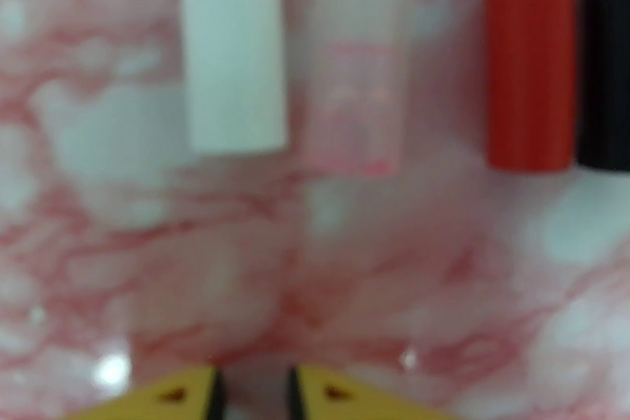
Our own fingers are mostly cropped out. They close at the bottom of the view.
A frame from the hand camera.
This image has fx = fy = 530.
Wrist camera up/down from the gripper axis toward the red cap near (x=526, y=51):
up
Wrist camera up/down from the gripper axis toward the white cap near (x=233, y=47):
up
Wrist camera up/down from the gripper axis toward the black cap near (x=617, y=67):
up
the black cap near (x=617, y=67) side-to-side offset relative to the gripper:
right 6 cm
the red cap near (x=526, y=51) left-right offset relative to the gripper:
right 4 cm
